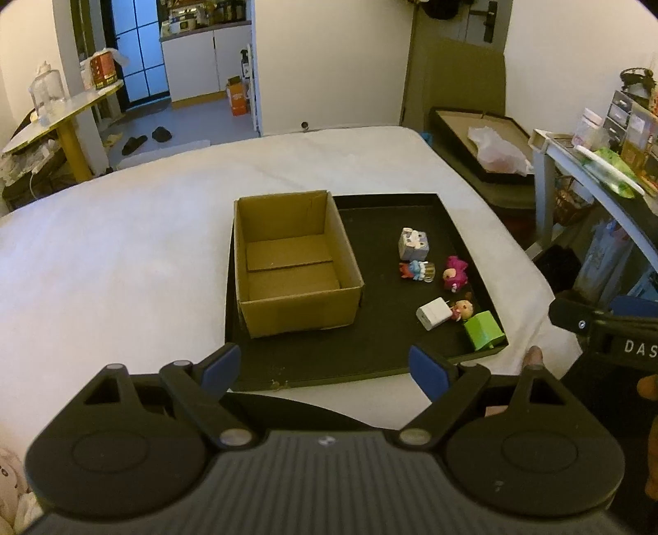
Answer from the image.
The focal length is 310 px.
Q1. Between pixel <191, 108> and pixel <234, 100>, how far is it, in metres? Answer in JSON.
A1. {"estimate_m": 0.655}

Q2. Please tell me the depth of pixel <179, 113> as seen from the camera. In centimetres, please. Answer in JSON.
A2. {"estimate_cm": 230.1}

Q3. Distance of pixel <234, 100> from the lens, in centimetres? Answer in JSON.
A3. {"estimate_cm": 205.9}

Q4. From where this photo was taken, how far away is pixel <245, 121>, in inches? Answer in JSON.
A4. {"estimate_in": 81.6}

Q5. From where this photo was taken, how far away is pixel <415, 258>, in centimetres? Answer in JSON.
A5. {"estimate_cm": 51.1}

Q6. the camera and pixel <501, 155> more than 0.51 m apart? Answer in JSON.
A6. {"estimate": true}

